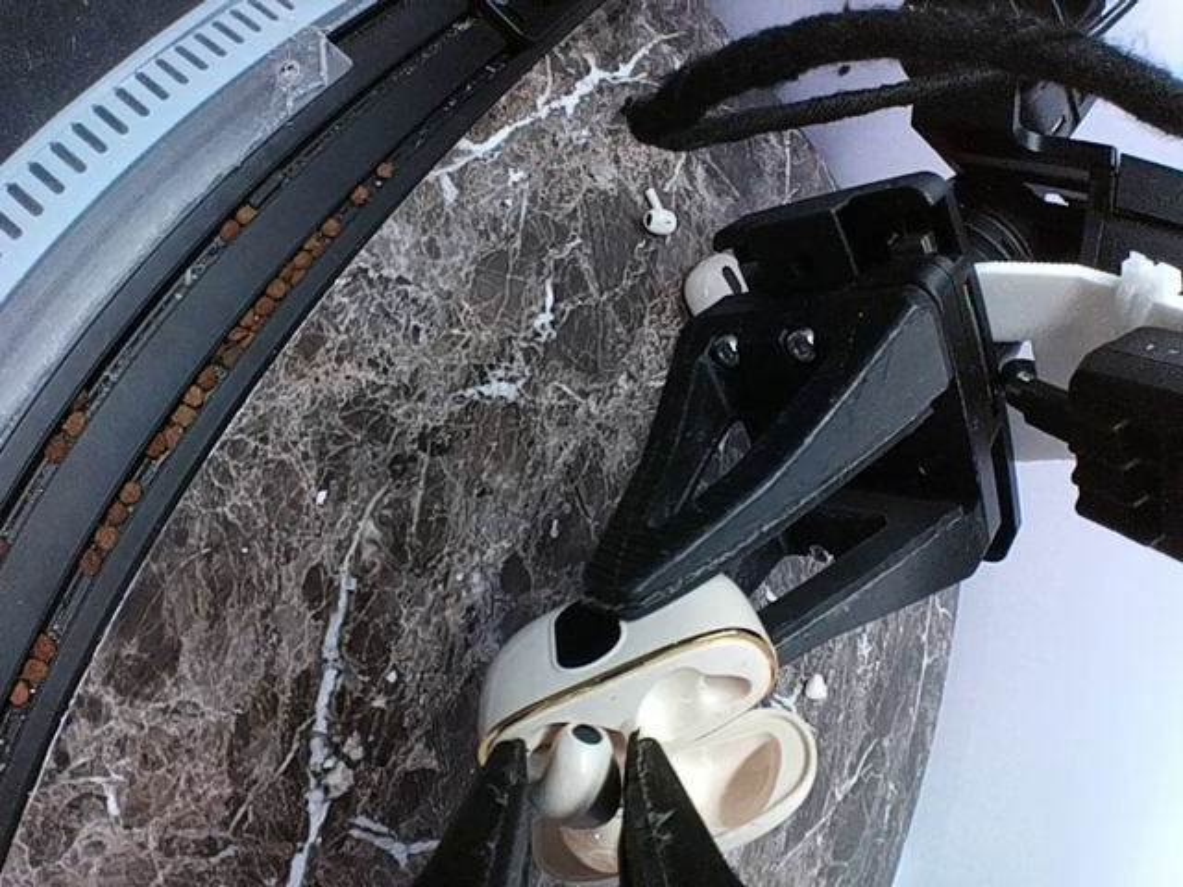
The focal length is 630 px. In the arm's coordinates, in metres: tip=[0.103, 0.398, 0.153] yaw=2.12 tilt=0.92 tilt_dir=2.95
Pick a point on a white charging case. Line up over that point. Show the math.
White charging case: at (684, 679)
Going straight down, the gripper lands at: (576, 766)
Error right in the image ≈ 0.012 m
Error up in the image ≈ 0.015 m
Image right, in the arm's axes = (cos(yaw), sin(yaw)) = (cos(2.12), sin(2.12)) = (-0.522, 0.853)
Image up, in the arm's axes = (-sin(yaw), cos(yaw)) = (-0.853, -0.522)
Move = error right × image right + error up × image up = 0.012 × (-0.522, 0.853) + 0.015 × (-0.853, -0.522) = (-0.019, 0.002) m
Target = tip + move = (0.103, 0.398) + (-0.019, 0.002) = (0.084, 0.400) m
Distance to move = √((-0.019)² + 0.002²) = 0.019 m
Lined up before the move (within 0.02 m)? 0.019 < 0.02, so yes
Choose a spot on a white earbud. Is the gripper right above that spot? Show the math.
White earbud: at (658, 220)
Going straight down, the gripper lands at: (576, 766)
Error right in the image ≈ 0.173 m
Error up in the image ≈ 0.220 m
Image right, in the arm's axes = (cos(yaw), sin(yaw)) = (cos(2.12), sin(2.12)) = (-0.522, 0.853)
Image up, in the arm's axes = (-sin(yaw), cos(yaw)) = (-0.853, -0.522)
Move = error right × image right + error up × image up = 0.173 × (-0.522, 0.853) + 0.220 × (-0.853, -0.522) = (-0.278, 0.033) m
Target = tip + move = (0.103, 0.398) + (-0.278, 0.033) = (-0.175, 0.431) m
Distance to move = √((-0.278)² + 0.033²) = 0.280 m
Lined up (within 0.02 m)? 0.280 ≥ 0.02, so no
